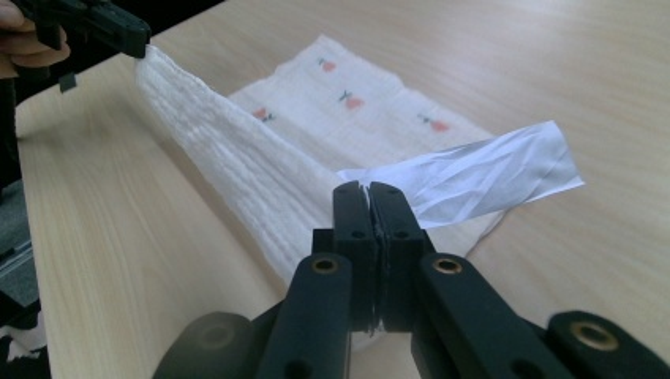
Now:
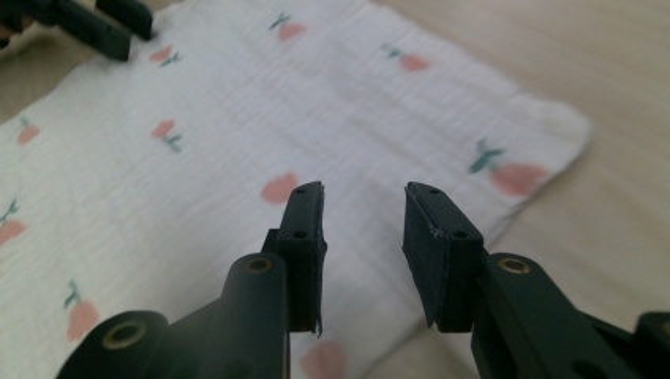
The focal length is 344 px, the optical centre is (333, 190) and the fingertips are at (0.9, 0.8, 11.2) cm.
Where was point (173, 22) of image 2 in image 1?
[262, 92]
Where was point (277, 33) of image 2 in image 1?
[345, 104]
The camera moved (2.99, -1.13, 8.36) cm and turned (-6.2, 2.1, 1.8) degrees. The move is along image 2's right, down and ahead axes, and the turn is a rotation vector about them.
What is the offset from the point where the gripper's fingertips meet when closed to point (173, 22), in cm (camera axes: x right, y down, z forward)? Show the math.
Match in image 1: (262, 92)
Lens distortion: small
Corrected for the turn = (262, 92) rotated by (6.2, -2.1, -1.8) degrees = (242, 52)
Shift in x = 242 - 173 = 69 px
Pixels from centre = 242 - 333 = -91 px
Depth = (focal length * move right - pixels from centre * move ahead) / shift = (344 * 2.99 - (-91) * 8.36) / 69 = (1028.56 - (-760.76)) / 69 = 1789.32 / 69 = 25.9 cm
Right of the camera: about -12.2 cm
Down from the camera: about -12.8 cm
From the fingertips = (right, down, depth) - fingertips = (-12.2, -12.8, 25.9) - (0.9, 0.8, 11.2) = (-13.1, -13.6, 14.7) cm
Between the fingers? no
